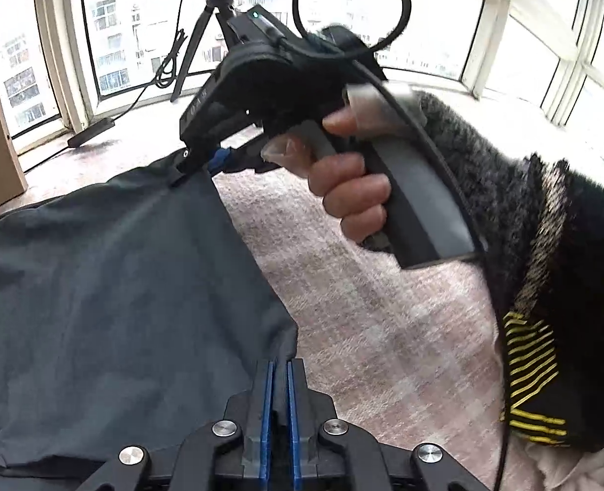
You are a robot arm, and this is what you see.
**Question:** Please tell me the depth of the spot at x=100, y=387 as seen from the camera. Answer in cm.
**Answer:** About 14.3 cm

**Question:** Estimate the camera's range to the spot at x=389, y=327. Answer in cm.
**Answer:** About 21.4 cm

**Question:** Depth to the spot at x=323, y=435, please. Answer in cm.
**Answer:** About 6.8 cm

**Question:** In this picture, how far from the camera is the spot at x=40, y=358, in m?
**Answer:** About 0.145 m

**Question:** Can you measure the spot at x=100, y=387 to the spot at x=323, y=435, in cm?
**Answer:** About 15.6 cm

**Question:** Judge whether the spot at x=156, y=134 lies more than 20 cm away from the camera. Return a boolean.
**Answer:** True

